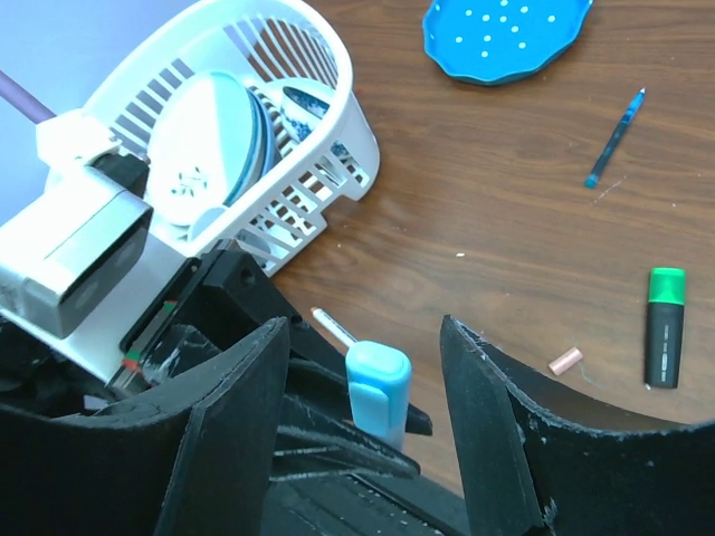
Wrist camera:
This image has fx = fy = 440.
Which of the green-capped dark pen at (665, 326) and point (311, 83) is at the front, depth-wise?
green-capped dark pen at (665, 326)

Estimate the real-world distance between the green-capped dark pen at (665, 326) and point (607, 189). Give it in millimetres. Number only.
149

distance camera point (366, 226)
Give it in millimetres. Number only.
539

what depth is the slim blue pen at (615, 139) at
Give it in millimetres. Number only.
448

